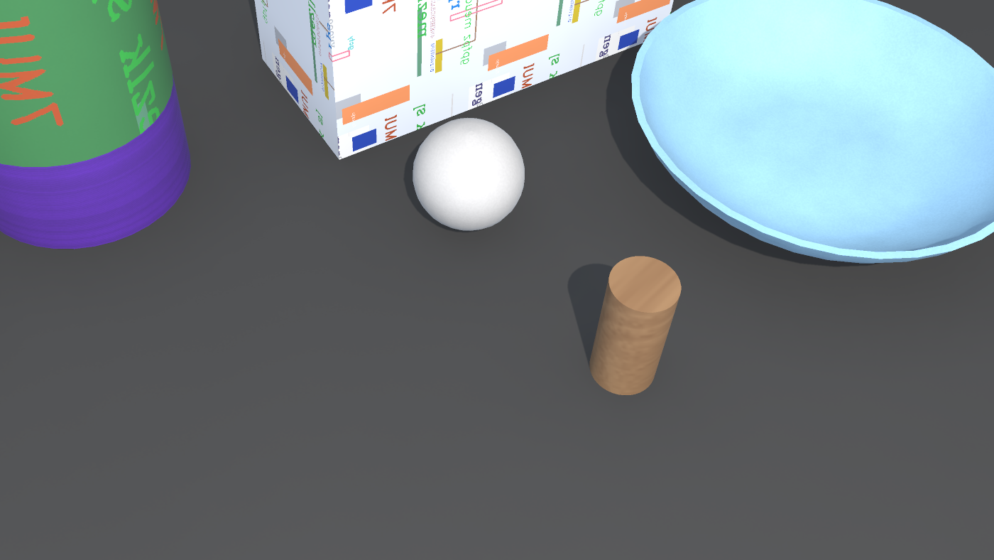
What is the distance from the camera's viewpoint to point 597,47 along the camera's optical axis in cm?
44.9

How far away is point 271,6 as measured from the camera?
405mm

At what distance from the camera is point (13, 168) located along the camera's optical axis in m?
0.343

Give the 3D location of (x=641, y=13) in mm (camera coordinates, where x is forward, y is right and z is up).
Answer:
(450, 61, 112)

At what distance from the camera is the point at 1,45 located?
12.02 inches

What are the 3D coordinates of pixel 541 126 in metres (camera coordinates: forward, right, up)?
(0.428, 0.018, 0.061)

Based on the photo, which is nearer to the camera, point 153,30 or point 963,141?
point 153,30

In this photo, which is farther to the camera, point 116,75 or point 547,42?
point 547,42

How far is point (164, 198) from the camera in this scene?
0.382 m

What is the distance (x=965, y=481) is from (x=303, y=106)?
0.272 m

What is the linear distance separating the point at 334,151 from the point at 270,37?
55 mm

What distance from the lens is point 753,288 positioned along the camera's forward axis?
0.382 meters

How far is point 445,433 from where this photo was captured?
336 mm

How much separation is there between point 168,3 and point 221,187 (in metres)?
0.115

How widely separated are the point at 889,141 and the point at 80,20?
0.997ft

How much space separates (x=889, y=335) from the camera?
1.222 feet

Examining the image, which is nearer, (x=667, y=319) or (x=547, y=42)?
(x=667, y=319)
